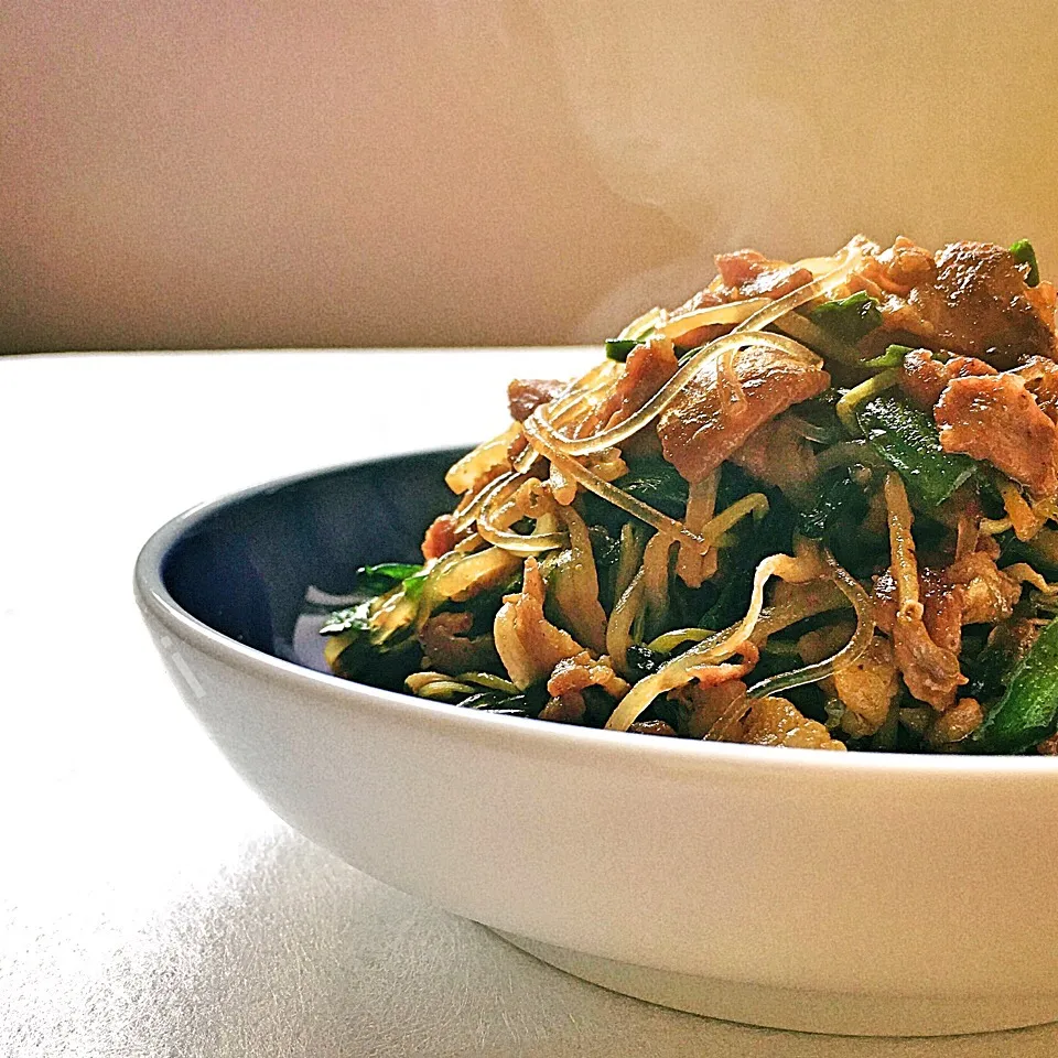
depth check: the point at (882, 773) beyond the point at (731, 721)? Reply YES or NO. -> NO
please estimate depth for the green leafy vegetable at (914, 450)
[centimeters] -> approximately 38.0 centimeters
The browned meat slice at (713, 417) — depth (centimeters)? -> approximately 38.6 centimeters
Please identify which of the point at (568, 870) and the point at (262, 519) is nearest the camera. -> the point at (568, 870)
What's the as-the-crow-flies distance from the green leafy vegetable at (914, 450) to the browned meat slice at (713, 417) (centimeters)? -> approximately 3.8 centimeters
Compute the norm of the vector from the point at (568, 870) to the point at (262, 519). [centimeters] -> approximately 18.9 centimeters
